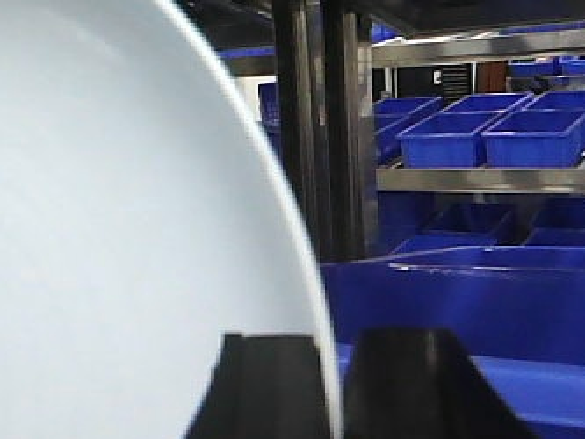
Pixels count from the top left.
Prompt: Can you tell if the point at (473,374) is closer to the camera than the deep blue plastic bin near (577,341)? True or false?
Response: true

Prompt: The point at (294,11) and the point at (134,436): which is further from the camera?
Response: the point at (294,11)

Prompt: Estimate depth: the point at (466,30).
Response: roughly 1.057 m

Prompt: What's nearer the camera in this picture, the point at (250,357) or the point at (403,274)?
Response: the point at (250,357)

